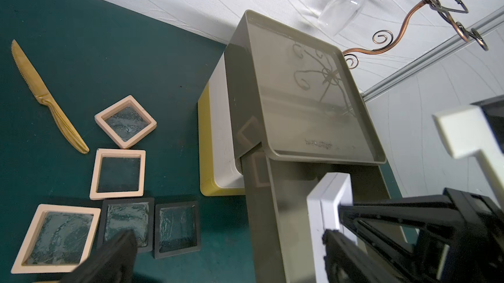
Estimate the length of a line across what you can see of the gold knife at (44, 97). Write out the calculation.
True size ≈ 20.5 cm
Edge pixels: (11, 48), (82, 153)
Apparent size = sqrt((82 - 11)^2 + (153 - 48)^2) = 127 px
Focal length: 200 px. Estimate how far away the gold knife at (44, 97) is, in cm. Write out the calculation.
Depth = focal length * true size / apparent size = 200 * 20.5 / 127 = 32.3 cm
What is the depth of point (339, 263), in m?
0.084
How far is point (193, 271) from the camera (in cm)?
29.8
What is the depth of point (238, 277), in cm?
32.2
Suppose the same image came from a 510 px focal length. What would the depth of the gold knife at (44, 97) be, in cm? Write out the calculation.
Depth = focal length * true size / apparent size = 510 * 20.5 / 127 = 82.3 cm
